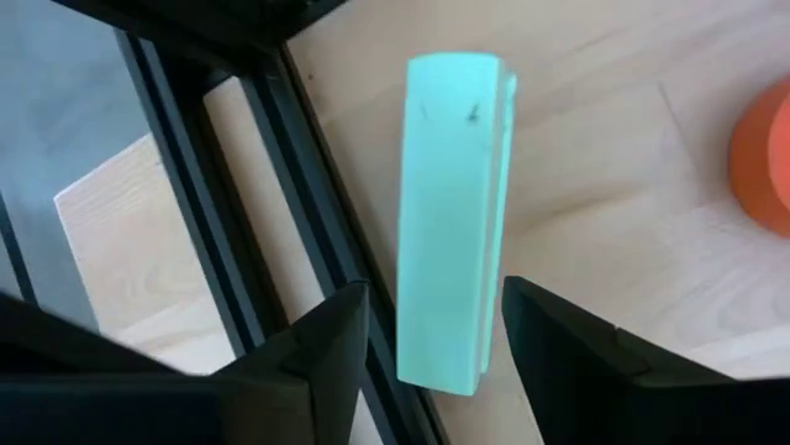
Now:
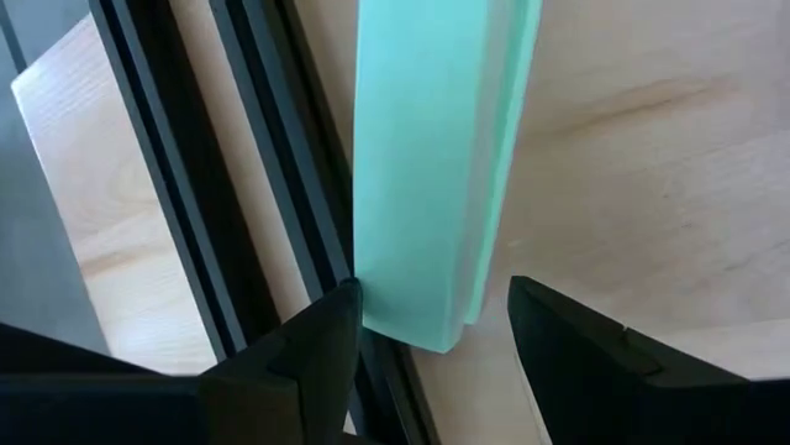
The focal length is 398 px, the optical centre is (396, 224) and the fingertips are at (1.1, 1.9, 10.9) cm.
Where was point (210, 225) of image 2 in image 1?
[251, 292]
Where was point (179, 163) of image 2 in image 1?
[225, 245]
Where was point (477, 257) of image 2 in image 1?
[486, 301]
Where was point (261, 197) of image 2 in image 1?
[299, 269]
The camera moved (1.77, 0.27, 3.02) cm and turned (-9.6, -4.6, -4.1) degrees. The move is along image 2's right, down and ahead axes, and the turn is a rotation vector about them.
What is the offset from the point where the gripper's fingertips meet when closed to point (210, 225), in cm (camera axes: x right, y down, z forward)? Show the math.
In image 1: (251, 292)
Lens distortion: small
Corrected for the turn = (251, 292) rotated by (9.6, 4.6, 4.1) degrees = (286, 215)
Shift in x = 286 − 210 = 76 px
Pixels from centre = 286 − 396 = -110 px
Depth = (focal length × move right − pixels from centre × move ahead) / shift = (398 × 1.77 − (-110) × 3.02) / 76 = (704.46 − (-332.2)) / 76 = 1036.66 / 76 = 13.6 cm
Right of the camera = (x − centre x) × depth / focal length = (210 − 396) × 13.6 / 398 = -6.4 cm
Down from the camera = (y − centre y) × depth / focal length = (225 − 224) × 13.6 / 398 = 0.0 cm
From the fingertips = (right, down, depth) − fingertips = (-6.4, 0.0, 13.6) − (1.1, 1.9, 10.9) = (-7.5, -1.9, 2.7) cm
Would the fingertips close on that exact spot? no
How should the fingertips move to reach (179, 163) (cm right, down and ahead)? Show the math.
In image 1: (225, 245)
Lens distortion: small
Corrected for the turn = (225, 245) rotated by (9.6, 4.6, 4.1) degrees = (262, 168)
Shift in x = 262 − 179 = 83 px
Pixels from centre = 262 − 396 = -134 px
Depth = (focal length × move right − pixels from centre × move ahead) / shift = (398 × 1.77 − (-134) × 3.02) / 83 = (704.46 − (-404.68)) / 83 = 1109.14 / 83 = 13.4 cm
Right of the camera = (x − centre x) × depth / focal length = (179 − 396) × 13.4 / 398 = -7.3 cm
Down from the camera = (y − centre y) × depth / focal length = (163 − 224) × 13.4 / 398 = -2.1 cm
From the fingertips = (right, down, depth) − fingertips = (-7.3, -2.1, 13.4) − (1.1, 1.9, 10.9) = (-8.4, -4.0, 2.5) cm
Would the fingertips close on that exact spot? no
